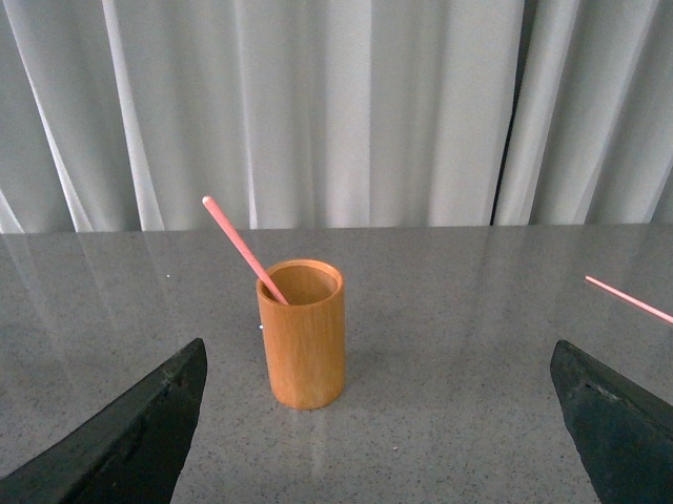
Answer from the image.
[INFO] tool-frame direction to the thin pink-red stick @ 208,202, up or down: down
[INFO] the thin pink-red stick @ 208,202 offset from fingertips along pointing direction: 213 millimetres
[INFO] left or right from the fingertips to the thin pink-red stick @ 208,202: left
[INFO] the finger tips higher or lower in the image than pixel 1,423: higher
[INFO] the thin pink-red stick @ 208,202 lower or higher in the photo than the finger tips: higher
